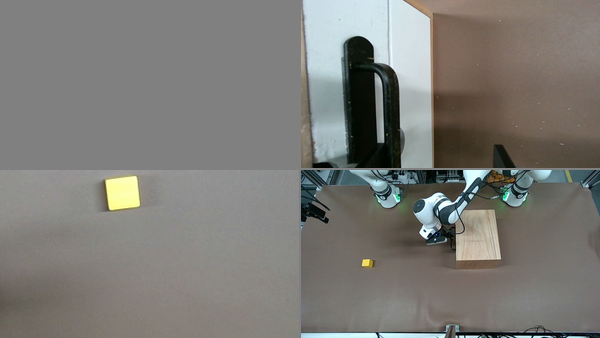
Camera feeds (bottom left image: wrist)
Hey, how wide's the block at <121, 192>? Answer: 5.4 cm
